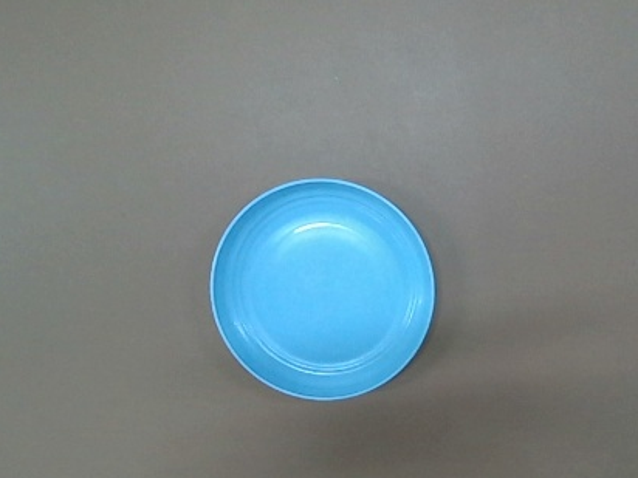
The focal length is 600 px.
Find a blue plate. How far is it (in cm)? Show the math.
Location: (321, 280)
Endpoints: (211, 290), (434, 290)
Size in pixels = 434 - 211 = 223 px
Real size: about 19.7 cm
Distance = focal length * real size / size in pixels = 600 * 19.7 / 223 = 53.0 cm
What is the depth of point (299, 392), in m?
0.545
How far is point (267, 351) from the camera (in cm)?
55.0
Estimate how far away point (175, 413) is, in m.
0.572
